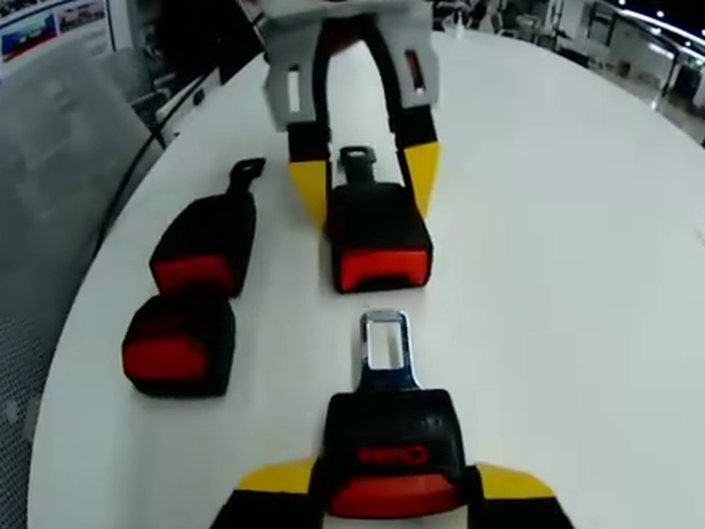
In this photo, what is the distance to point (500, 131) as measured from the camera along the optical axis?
1.136ft

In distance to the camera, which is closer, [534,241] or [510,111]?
[534,241]

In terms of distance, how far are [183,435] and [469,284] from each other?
0.549ft

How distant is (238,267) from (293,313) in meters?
0.037

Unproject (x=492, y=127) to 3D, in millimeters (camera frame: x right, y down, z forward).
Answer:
(154, -162, 351)

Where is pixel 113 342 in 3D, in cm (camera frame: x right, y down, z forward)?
(-14.1, 3.9, 16.2)

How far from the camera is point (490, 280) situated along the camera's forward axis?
0.612 ft

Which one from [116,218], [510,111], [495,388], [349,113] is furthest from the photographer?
[510,111]

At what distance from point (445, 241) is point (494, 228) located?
41 millimetres

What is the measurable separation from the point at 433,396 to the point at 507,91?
54.6 cm

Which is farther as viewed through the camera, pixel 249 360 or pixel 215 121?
pixel 215 121

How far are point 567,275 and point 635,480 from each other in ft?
0.436

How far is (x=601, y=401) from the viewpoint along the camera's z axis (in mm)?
130

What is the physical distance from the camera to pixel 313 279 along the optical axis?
0.621 feet

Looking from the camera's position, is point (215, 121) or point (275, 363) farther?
point (215, 121)

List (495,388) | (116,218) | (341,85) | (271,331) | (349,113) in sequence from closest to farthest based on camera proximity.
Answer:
(495,388), (271,331), (116,218), (349,113), (341,85)

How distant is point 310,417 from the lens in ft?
0.442

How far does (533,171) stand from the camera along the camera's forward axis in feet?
0.929

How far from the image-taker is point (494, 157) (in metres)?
0.297

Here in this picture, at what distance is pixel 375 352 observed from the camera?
0.483 feet

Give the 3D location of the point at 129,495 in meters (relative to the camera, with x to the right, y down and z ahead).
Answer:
(-0.105, 0.097, 0.104)

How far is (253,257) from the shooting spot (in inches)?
7.97

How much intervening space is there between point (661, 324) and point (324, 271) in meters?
0.228
